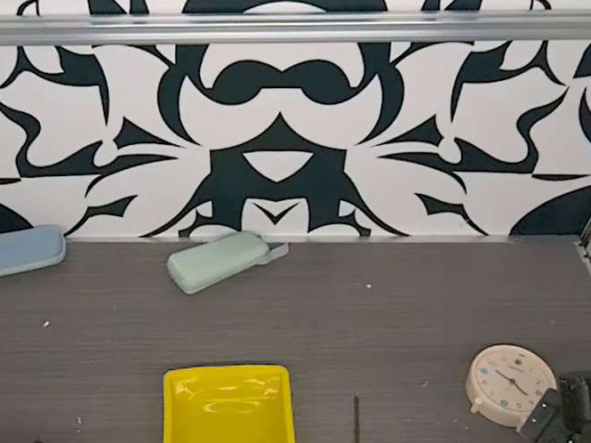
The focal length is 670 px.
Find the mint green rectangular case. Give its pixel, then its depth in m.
(194, 270), 1.164 m
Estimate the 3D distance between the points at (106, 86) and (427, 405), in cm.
69.3
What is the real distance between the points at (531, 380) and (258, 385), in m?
0.412
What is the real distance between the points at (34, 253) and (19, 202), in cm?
10.2
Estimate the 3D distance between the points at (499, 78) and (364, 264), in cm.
38.7
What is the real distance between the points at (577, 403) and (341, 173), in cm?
64.0
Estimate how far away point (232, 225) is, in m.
1.254
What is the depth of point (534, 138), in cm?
112.5
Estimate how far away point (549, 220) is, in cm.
124.3
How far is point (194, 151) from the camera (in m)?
1.143
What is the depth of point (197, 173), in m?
1.173
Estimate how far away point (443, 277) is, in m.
1.216
